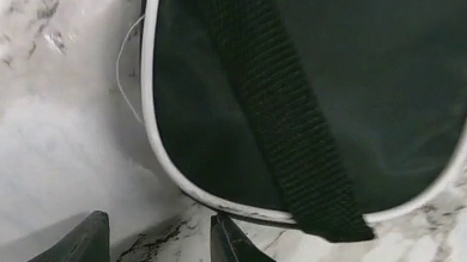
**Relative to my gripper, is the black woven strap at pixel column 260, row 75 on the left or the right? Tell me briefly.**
Right, as far as I can tell.

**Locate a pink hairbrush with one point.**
I don't see any pink hairbrush in this image.

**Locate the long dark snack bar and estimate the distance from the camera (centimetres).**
The camera can't see the long dark snack bar from here.

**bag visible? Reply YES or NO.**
YES

